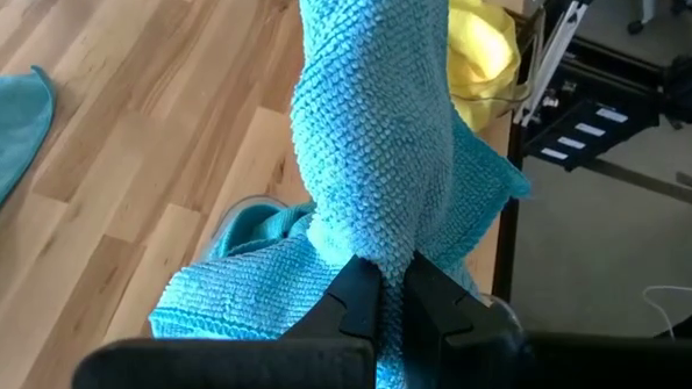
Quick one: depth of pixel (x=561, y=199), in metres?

1.467 m.

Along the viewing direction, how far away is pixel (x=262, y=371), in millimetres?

35 mm.

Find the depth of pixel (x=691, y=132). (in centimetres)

172.4 cm.

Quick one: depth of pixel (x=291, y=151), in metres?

0.434 m.

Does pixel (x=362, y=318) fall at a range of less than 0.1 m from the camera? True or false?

True.

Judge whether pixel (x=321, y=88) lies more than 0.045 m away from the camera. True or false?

True.

